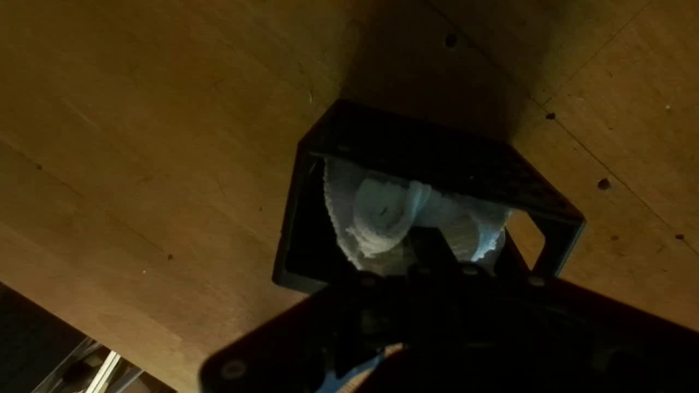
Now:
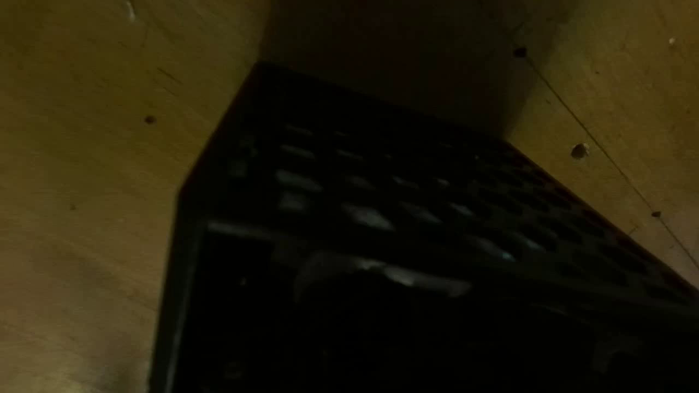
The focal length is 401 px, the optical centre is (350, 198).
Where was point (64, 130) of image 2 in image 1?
[264, 162]
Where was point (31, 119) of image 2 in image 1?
[248, 155]
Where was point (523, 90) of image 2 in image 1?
[555, 140]
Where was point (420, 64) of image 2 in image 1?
[480, 124]
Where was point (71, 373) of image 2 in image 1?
[237, 323]
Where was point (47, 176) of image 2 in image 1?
[250, 189]
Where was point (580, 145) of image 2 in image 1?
[604, 179]
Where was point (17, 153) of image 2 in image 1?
[237, 174]
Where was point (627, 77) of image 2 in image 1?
[636, 132]
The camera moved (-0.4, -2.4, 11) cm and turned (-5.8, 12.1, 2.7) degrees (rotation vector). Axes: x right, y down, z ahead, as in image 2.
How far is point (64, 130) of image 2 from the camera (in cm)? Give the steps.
Match in image 1: (264, 162)
Lens distortion: small
Without the rotation = (264, 162) rotated by (5.8, -12.1, -2.7) degrees = (165, 123)
Parallax in x = 165 − 64 = 101 px
Pixels from centre = 165 − 350 = -185 px
Depth = (focal length × move right − pixels from centre × move ahead) ÷ parallax = (401 × (-0.4) − (-185) × 11) ÷ 101 = (-160.4 − (-2035)) ÷ 101 = 1874.6 ÷ 101 = 18.6 cm
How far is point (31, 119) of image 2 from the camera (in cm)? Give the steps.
Match in image 1: (248, 155)
Lens distortion: small
Without the rotation = (248, 155) rotated by (5.8, -12.1, -2.7) degrees = (145, 115)
Parallax in x = 145 − 31 = 114 px
Pixels from centre = 145 − 350 = -205 px
Depth = (focal length × move right − pixels from centre × move ahead) ÷ parallax = (401 × (-0.4) − (-205) × 11) ÷ 114 = (-160.4 − (-2255)) ÷ 114 = 2094.6 ÷ 114 = 18.4 cm
